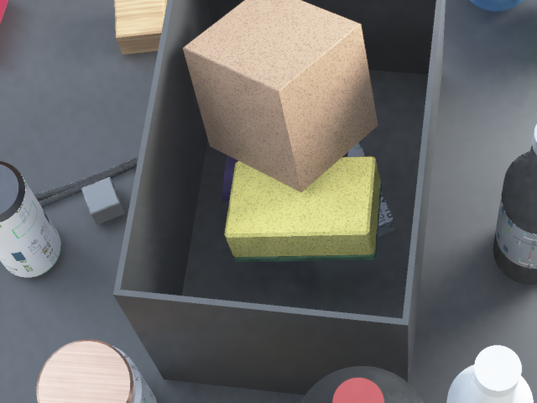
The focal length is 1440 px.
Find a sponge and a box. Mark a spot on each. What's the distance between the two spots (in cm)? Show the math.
Sponge: at (306, 215), depth ≈ 105.5 cm
Box: at (283, 87), depth ≈ 99.6 cm
Difference in the image plane ≈ 9.1 cm
Depth difference = 105.5 − 99.6 = 5.9 cm
Straight-line distance = √(difference in the image plane² + depth difference²) = √(9.1² + 5.9²) = 10.8 cm
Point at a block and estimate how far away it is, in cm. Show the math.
Location: (102, 201)
Edge pixels: (95, 182), (110, 219)
Size in pixels = √((110 − 95)² + (219 − 182)²) = 40 px
True size ≈ 3.5 cm
Distance from the camera = focal length × true size ÷ size in pixels = 1440 × 3.5 ÷ 40 = 126.0 cm
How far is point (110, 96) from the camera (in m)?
1.278
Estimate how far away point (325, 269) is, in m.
1.196
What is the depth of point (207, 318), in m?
0.995
